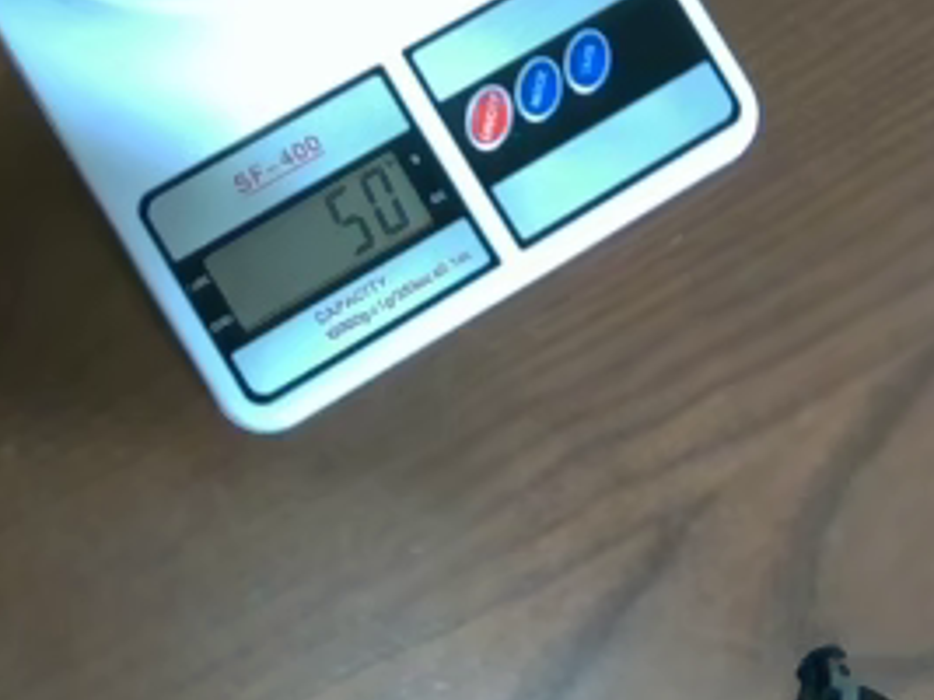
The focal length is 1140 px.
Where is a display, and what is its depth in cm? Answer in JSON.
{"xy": [365, 215], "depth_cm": 26.9}
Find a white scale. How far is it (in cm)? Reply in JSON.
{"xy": [379, 120], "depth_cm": 27.1}
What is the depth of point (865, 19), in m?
0.31
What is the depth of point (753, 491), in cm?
28.0
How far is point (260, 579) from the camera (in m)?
0.27
